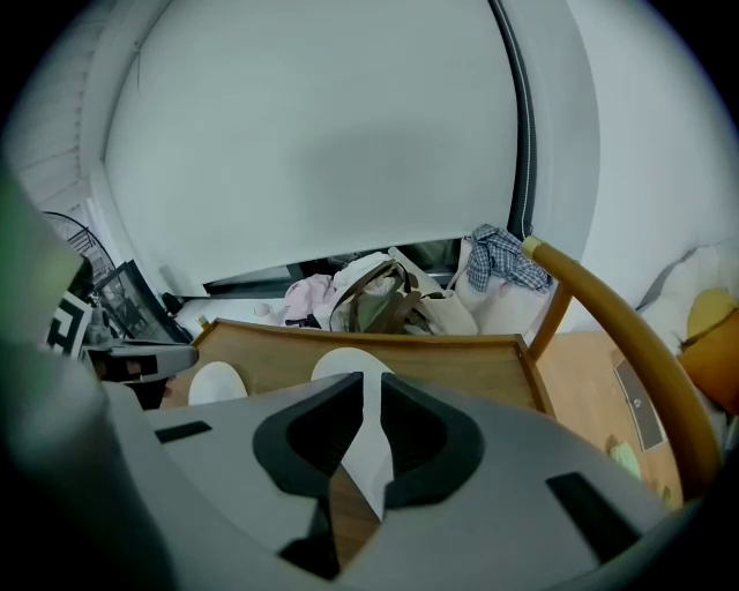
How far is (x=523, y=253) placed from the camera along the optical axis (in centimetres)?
18.1

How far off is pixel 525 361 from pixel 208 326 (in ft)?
2.035

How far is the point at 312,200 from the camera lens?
1.743 ft

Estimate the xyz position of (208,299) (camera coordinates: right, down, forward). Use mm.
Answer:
(-1398, 68, 1192)

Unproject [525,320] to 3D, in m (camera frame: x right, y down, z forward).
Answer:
(0.371, 0.068, 0.329)

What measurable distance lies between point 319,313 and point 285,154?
0.537m

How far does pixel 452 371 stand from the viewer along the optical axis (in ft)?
0.637

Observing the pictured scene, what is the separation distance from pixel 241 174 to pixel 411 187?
1.968ft

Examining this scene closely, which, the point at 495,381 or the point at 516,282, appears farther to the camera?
the point at 516,282

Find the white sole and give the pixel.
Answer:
[373,456]

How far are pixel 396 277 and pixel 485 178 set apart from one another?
425 millimetres

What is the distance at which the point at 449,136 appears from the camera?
368mm

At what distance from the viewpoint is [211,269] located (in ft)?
2.556

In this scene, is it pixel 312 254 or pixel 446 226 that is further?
pixel 312 254

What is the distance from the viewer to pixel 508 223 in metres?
0.504

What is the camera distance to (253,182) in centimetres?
49.6

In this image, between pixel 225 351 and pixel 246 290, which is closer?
pixel 225 351

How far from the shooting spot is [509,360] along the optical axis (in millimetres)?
180
